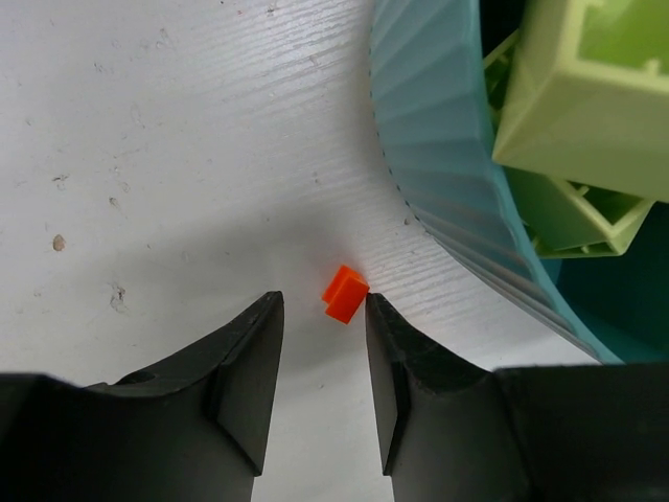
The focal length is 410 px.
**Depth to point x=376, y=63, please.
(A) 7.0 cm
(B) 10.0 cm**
B

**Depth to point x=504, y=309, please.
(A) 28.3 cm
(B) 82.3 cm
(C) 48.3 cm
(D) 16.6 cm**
D

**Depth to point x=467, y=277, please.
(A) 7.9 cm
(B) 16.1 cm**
B

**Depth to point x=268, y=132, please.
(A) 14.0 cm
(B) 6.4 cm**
A

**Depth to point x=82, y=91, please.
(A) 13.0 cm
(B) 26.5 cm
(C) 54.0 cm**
A

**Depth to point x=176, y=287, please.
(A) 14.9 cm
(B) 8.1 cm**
A

